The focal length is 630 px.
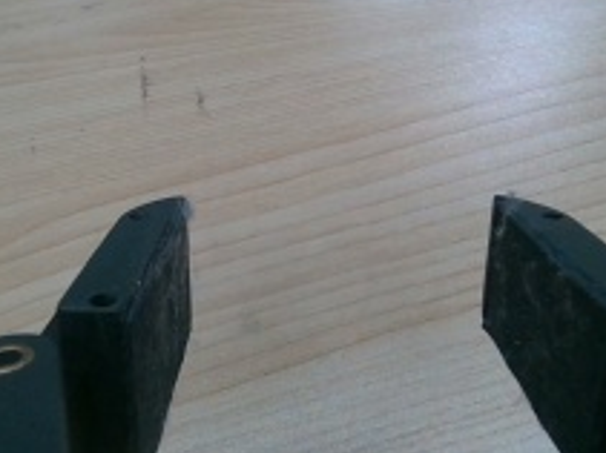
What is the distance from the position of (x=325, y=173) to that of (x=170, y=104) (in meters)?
0.071

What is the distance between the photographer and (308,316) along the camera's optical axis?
6.66 inches

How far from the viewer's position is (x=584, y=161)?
0.655 feet

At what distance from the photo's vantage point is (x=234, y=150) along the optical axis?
21.5 cm

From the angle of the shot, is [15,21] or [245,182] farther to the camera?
[15,21]

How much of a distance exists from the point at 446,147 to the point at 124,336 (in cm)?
15.8

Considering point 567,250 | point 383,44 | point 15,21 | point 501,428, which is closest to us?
point 567,250

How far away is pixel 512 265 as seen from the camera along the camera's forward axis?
0.320ft

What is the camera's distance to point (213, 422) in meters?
0.151

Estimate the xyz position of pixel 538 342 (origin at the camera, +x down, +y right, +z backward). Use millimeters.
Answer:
(17, 34, -91)

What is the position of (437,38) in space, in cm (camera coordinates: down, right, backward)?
(-7.6, 5.4, -25.0)

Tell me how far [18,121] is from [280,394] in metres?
0.155

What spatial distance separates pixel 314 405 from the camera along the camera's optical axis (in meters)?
0.153

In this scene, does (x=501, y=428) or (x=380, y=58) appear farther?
(x=380, y=58)

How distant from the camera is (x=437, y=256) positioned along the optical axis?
18.0 cm

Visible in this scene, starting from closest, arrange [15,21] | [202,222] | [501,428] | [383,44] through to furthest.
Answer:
[501,428]
[202,222]
[383,44]
[15,21]

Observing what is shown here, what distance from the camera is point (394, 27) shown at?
257 millimetres

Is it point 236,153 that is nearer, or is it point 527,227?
point 527,227

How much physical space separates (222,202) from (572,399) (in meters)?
0.136

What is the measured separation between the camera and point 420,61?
241 mm

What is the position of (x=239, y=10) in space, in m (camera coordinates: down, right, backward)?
(-0.097, -0.029, -0.276)

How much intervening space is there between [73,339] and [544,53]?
0.219 metres

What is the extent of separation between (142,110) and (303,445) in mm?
143
